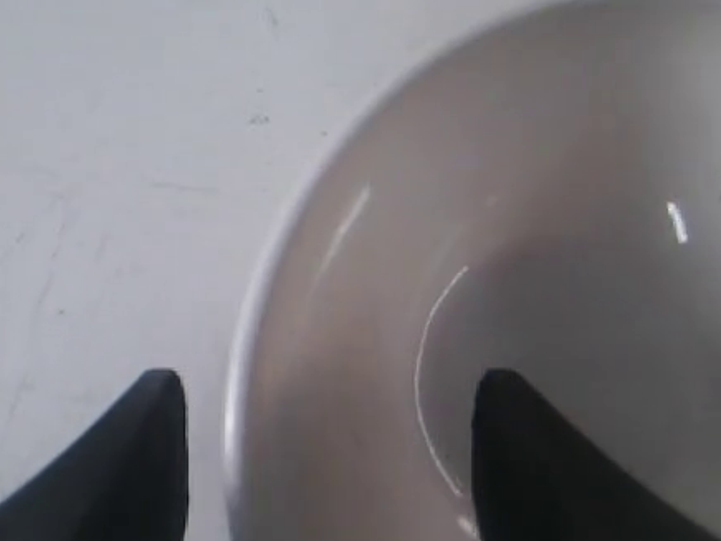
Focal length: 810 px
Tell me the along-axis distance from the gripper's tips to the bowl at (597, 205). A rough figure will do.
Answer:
4 cm
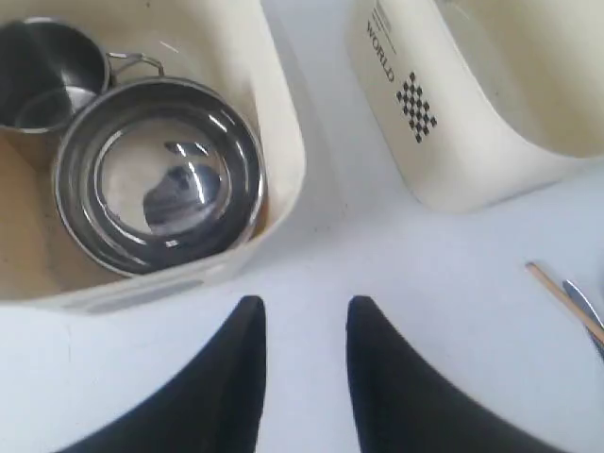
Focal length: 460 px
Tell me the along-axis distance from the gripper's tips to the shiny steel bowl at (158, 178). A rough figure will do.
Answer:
16 cm
